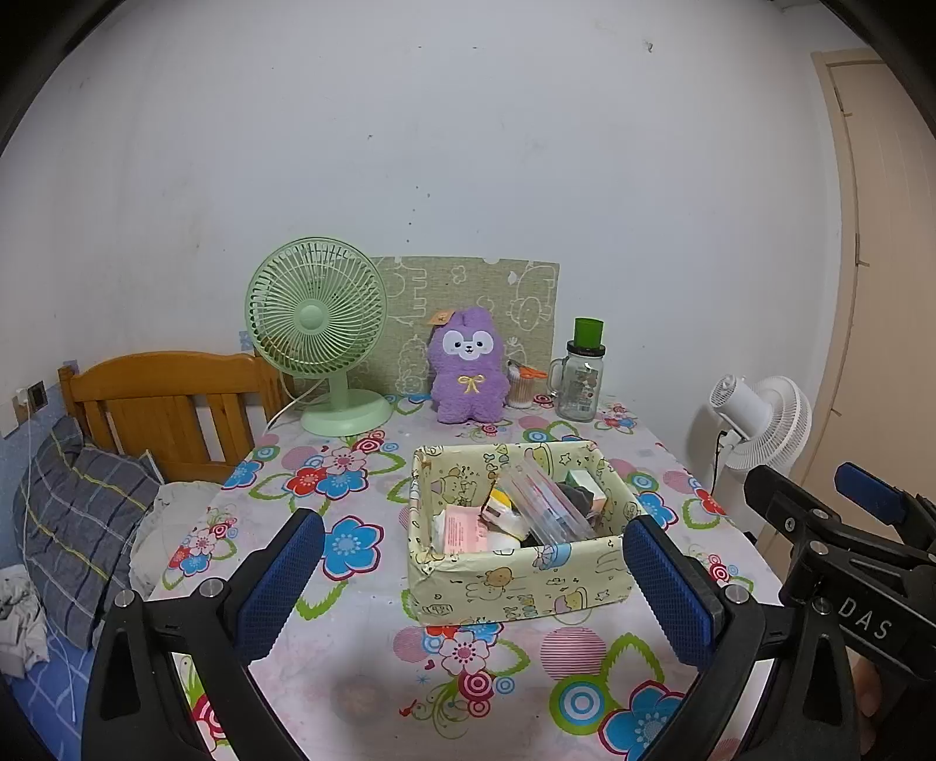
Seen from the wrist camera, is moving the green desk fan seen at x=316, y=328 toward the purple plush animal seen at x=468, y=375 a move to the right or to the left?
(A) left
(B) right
(B) right
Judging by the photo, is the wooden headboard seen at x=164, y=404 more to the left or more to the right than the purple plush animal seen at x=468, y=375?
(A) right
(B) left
(B) left
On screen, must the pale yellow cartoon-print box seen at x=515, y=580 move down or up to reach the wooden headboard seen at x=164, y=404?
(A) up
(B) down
(A) up
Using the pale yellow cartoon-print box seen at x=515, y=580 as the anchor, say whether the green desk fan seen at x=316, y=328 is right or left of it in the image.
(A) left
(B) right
(A) left
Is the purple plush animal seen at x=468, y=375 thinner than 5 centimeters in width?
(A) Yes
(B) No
(B) No
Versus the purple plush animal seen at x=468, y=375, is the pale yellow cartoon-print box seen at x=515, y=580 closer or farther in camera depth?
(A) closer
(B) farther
(A) closer
